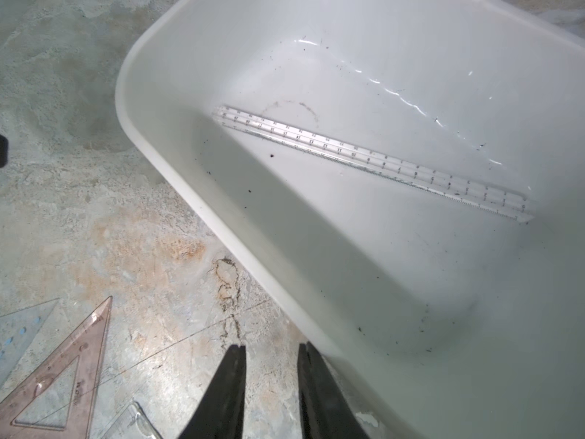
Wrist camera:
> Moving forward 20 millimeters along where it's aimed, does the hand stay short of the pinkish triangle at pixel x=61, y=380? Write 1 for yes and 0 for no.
1
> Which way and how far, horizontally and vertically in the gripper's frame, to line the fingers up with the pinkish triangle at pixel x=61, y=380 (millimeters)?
It's 135 millimeters to the left and 72 millimeters down in the gripper's frame.
